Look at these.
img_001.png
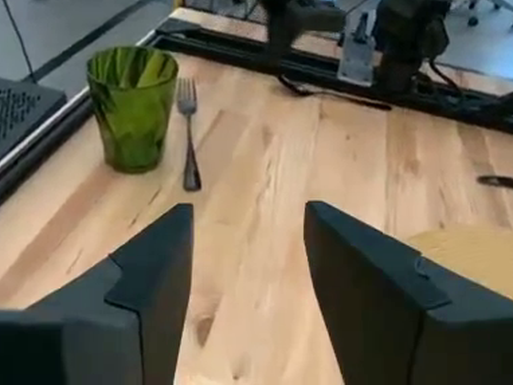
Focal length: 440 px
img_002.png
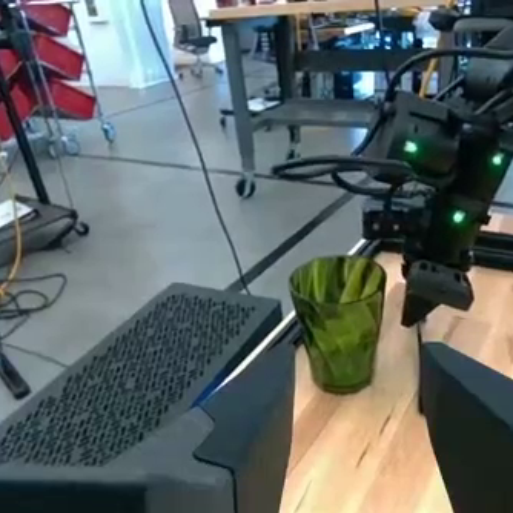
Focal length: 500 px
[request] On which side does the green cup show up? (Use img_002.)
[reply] Right
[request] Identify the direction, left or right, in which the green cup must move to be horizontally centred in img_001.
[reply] Right
